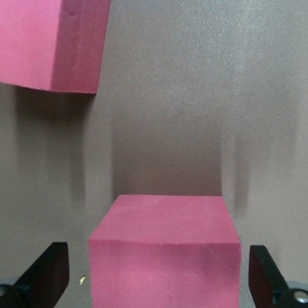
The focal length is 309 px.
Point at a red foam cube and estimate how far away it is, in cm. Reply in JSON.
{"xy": [164, 264], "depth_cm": 12.1}
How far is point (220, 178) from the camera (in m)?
0.18
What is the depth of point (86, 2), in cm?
13.3
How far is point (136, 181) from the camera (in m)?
0.18
